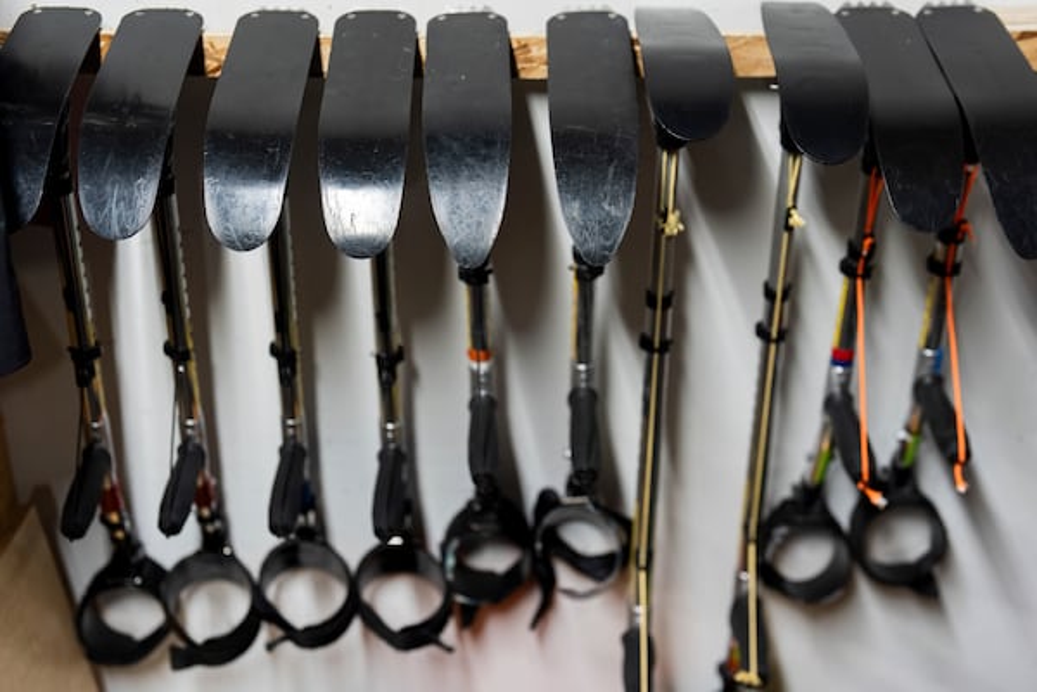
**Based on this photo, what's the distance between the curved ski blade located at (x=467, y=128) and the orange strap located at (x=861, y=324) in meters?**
around 0.63 meters

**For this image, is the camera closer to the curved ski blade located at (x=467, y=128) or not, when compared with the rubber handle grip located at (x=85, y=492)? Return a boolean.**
true

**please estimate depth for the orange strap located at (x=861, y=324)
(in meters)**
around 2.11 meters

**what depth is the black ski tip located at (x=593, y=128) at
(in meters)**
around 1.80 meters

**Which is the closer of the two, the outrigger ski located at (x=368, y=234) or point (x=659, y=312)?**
the outrigger ski located at (x=368, y=234)

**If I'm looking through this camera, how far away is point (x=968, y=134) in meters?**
around 1.85 meters

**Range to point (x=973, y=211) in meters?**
around 2.12 meters

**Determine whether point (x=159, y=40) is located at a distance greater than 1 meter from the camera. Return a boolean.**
true

